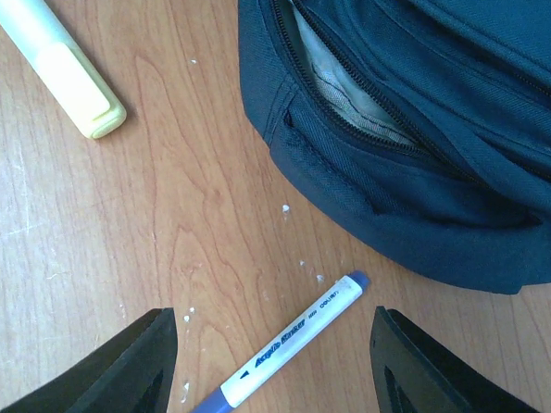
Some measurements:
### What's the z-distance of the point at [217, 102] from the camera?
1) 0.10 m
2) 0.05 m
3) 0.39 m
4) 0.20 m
4

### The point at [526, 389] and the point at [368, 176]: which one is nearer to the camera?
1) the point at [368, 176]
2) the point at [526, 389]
1

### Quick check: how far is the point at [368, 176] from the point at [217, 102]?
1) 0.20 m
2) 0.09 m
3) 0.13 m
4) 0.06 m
2

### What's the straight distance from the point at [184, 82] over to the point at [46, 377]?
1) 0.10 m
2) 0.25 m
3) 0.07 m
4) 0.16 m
4

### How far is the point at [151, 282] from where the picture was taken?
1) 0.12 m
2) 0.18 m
2

